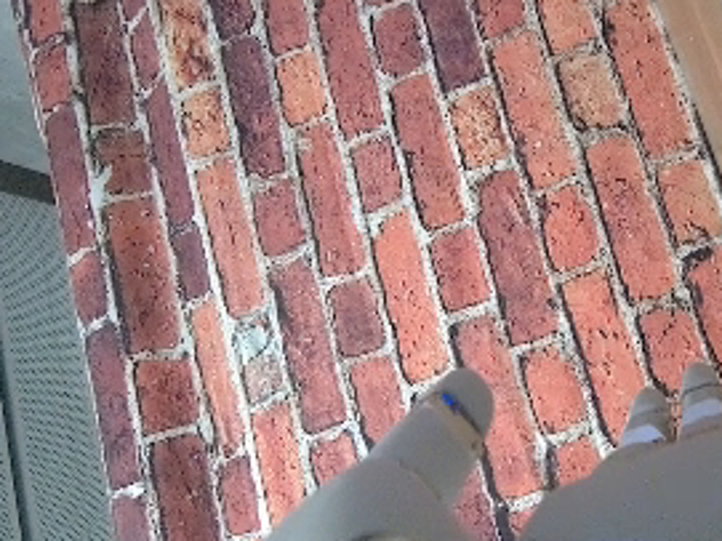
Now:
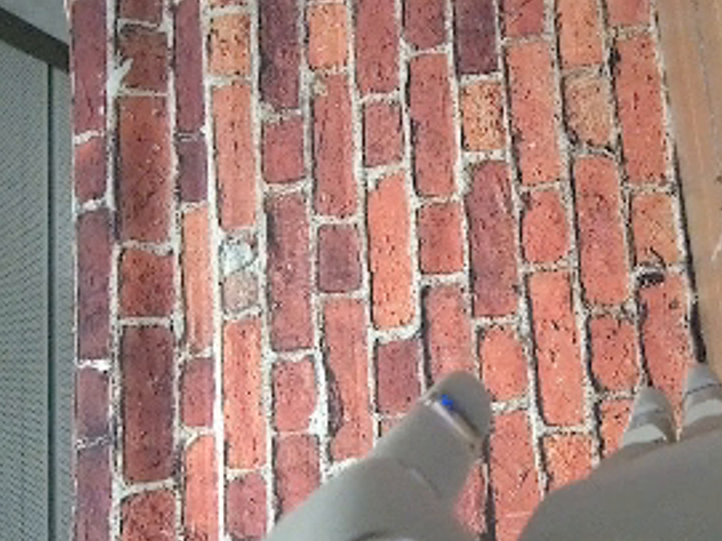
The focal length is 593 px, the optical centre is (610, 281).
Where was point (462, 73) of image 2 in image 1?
[448, 88]
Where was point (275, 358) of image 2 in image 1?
[311, 441]
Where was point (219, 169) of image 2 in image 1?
[217, 254]
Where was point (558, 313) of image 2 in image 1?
[602, 319]
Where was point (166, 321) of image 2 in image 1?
[193, 427]
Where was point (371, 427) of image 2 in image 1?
hidden
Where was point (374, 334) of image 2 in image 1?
[409, 390]
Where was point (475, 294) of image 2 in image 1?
[508, 320]
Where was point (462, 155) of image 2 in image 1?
[464, 175]
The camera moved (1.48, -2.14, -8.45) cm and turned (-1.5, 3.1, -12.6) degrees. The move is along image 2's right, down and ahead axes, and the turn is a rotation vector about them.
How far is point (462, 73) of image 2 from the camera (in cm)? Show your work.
In image 1: (448, 88)
Lens distortion: small, but non-square pixels can throw off triangulation
Estimated depth ≈ 78.7 cm
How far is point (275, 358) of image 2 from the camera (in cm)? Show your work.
In image 1: (311, 441)
Lens distortion: small, but non-square pixels can throw off triangulation
Estimated depth ≈ 76.3 cm
